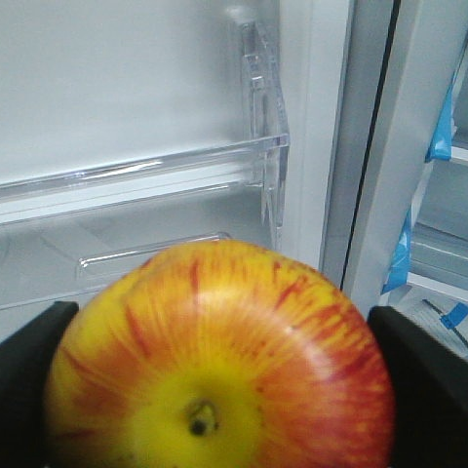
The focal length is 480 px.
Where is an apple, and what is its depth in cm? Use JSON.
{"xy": [237, 331], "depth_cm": 8.6}
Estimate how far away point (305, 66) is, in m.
0.244
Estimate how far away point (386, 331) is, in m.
0.104
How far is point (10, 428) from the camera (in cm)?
7.0
